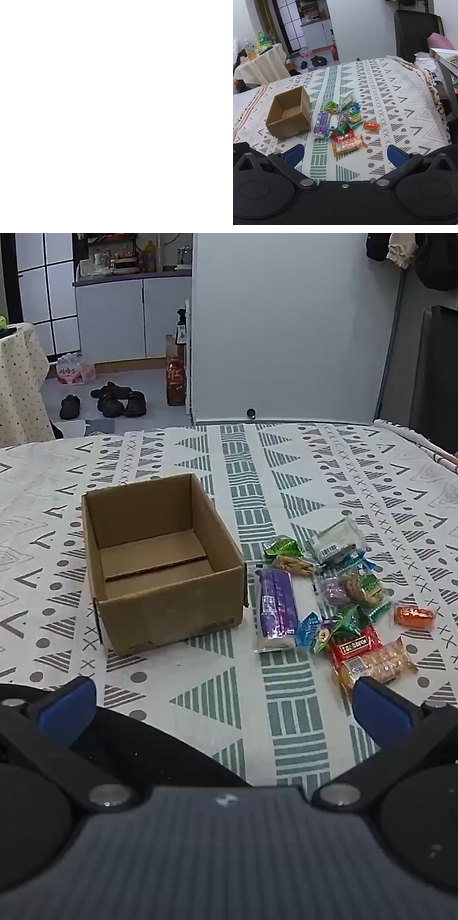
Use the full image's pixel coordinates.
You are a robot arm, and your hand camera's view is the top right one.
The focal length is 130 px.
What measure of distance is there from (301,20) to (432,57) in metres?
3.139

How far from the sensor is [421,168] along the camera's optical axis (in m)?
0.074

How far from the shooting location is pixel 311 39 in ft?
8.224

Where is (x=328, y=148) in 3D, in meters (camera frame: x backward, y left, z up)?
(-0.405, 0.055, -0.116)

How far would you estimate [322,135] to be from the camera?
42.4 centimetres

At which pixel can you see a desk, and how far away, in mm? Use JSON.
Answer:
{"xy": [440, 52], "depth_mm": 302}

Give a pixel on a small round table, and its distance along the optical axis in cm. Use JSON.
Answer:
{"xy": [264, 64], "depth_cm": 93.5}

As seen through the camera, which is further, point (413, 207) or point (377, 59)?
point (377, 59)

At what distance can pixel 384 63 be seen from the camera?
73.3 cm

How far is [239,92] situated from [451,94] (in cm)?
221.1

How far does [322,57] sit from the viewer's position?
2200 mm

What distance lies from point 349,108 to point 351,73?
33.7 centimetres

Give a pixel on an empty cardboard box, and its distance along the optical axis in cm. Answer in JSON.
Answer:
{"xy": [293, 126], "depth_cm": 42.2}

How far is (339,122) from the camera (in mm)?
473

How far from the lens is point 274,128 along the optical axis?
1.342 feet

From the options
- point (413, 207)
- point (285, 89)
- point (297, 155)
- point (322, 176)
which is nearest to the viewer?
point (413, 207)

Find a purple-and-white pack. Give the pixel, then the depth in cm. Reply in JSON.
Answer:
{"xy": [321, 125], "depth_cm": 44.8}

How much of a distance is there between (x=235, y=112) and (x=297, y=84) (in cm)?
58.2

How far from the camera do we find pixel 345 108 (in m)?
0.500

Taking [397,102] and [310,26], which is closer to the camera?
[397,102]

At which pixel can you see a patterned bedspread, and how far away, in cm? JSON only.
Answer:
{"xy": [385, 90], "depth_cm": 55.8}

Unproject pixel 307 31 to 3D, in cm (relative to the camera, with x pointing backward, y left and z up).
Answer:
(-237.3, 84.3, 179.2)

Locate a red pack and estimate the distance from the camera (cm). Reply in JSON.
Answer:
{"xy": [344, 137], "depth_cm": 41.0}
